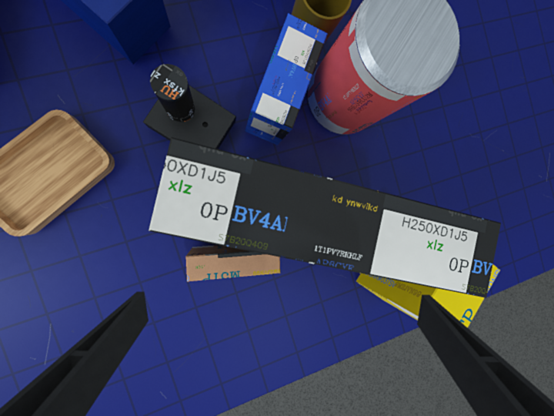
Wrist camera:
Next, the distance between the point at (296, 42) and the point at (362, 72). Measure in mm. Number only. 64
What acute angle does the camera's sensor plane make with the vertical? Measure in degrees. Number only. 79
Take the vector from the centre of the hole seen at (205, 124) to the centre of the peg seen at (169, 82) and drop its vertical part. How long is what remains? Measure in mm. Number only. 24
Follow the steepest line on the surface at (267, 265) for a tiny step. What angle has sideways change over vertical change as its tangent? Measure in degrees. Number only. 90
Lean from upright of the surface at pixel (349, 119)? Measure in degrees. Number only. 0
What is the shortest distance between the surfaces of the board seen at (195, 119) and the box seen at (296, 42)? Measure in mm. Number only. 11
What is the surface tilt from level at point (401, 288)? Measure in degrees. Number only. 90
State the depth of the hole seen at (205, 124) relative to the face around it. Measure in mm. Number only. 5
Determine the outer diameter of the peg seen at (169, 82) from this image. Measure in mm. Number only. 24
